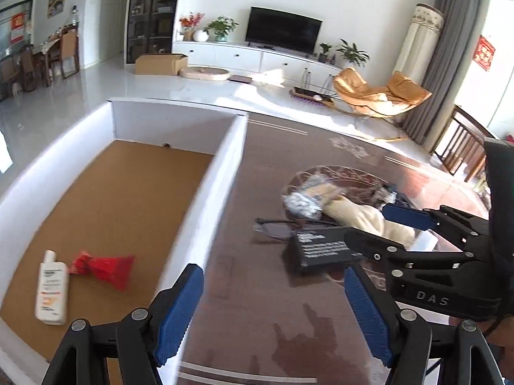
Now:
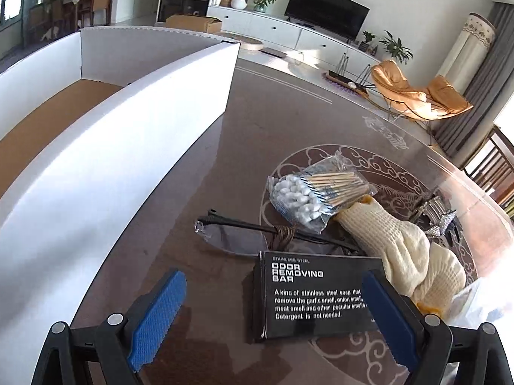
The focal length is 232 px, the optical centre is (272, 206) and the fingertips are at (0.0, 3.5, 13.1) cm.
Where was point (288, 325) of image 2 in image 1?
[313, 260]
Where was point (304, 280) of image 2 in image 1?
[315, 240]
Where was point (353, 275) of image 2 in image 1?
[339, 234]
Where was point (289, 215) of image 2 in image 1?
[298, 214]
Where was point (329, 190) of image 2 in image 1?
[317, 197]
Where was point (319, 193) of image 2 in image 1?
[312, 199]
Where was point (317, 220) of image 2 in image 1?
[314, 213]
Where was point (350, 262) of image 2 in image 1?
[336, 229]
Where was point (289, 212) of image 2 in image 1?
[298, 212]
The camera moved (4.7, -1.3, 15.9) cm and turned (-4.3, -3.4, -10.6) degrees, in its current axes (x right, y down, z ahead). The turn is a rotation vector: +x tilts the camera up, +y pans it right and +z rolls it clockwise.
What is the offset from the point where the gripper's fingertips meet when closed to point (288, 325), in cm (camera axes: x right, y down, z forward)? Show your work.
Same point in image 1: (313, 260)
Lens distortion: too large to triangulate
Depth ≈ 11.7 cm
Right of the camera ≈ 0.9 cm
Down from the camera ≈ 6.6 cm
Offset = (right, down, depth) − fingertips = (0.9, 6.6, 11.7) − (0.0, 3.5, 13.1) = (0.9, 3.1, -1.4) cm
Between the fingers? no
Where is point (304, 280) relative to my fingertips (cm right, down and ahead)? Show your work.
Same point in image 1: (315, 240)
Lens distortion: small
Corrected for the turn = (315, 240) rotated by (4.3, 3.4, 10.6) degrees = (323, 231)
Parallax in y = 231 − 280 = -49 px
Pixels from centre = 231 − 206 = 25 px
Depth = (focal length × move down − pixels from centre × move ahead) / parallax = (232 × (-1.3) − 25 × 15.9) / (-49) = (-301.6 − 397.5) / (-49) = -699.1 / (-49) = 14.3 cm
Right of the camera ≈ 2.1 cm
Down from the camera ≈ 4.8 cm
Offset = (right, down, depth) − fingertips = (2.1, 4.8, 14.3) − (0.0, 3.5, 13.1) = (2.1, 1.3, 1.2) cm
Between the fingers? maybe
